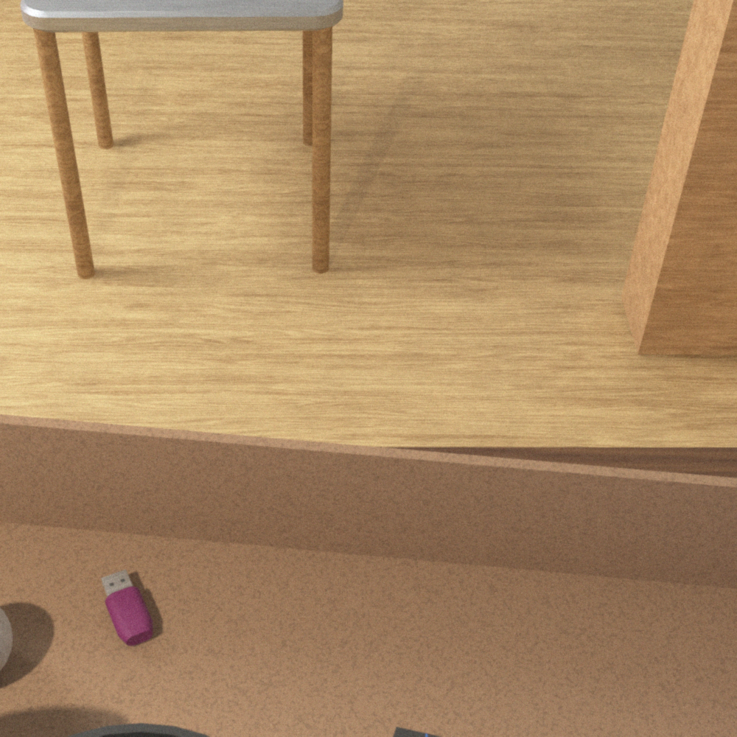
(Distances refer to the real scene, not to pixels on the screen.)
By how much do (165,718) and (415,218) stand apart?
157.1 cm

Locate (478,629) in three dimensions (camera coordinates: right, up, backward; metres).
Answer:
(0.051, -0.120, -0.525)

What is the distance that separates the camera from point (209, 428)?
1615mm

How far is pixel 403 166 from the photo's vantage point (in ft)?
6.921

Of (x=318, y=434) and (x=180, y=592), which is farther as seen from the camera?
(x=318, y=434)

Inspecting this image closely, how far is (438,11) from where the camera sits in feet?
8.414

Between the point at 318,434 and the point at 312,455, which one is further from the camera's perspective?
the point at 318,434

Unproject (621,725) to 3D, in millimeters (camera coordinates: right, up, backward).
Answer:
(109, -154, -493)

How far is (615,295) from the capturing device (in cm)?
186.0

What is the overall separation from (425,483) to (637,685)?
129 mm

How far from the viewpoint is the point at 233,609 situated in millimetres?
529

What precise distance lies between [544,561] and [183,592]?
17.1 centimetres

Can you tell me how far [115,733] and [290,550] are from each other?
18.4 centimetres

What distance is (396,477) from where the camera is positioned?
0.513 metres

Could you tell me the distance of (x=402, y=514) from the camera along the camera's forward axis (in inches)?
20.88

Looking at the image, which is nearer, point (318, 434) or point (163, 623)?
point (163, 623)

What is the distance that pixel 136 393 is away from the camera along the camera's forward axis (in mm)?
1661

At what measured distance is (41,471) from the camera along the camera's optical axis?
20.90 inches

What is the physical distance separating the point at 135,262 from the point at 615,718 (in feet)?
4.934

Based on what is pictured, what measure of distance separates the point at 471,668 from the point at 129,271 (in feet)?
4.756

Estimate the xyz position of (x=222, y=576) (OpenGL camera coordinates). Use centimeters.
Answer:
(-6.9, -9.9, -54.2)
